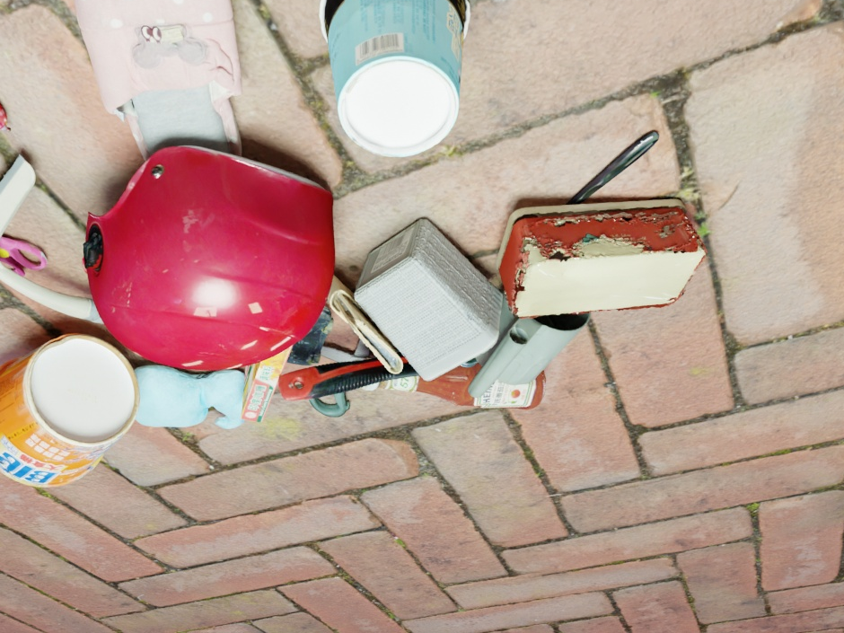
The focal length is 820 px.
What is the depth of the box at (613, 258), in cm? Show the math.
Opposite edges: (497, 267), (705, 250)
Physical span ≈ 18.8 cm
Span in pixels = √((705 − 497)² + (267 − 250)²) = 209 px
Distance = focal length × physical span / span in pixels = 820 × 18.8 / 209 = 73.8 cm
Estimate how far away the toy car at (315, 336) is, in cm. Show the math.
Opposite edges: (325, 307), (303, 365)
Physical span ≈ 6.6 cm
Span in pixels = √((325 − 303)² + (365 − 307)²) = 62 px
Distance = focal length × physical span / span in pixels = 820 × 6.6 / 62 = 87.3 cm
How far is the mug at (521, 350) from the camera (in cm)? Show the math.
Opposite edges: (470, 394), (588, 314)
Physical span ≈ 14.2 cm
Span in pixels = √((588 − 470)² + (394 − 314)²) = 143 px
Distance = focal length × physical span / span in pixels = 820 × 14.2 / 143 = 81.4 cm
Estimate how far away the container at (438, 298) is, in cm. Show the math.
Opposite edges: (382, 243), (479, 356)
Physical span ≈ 14.0 cm
Span in pixels = √((479 − 382)² + (356 − 243)²) = 149 px
Distance = focal length × physical span / span in pixels = 820 × 14.0 / 149 = 77.0 cm
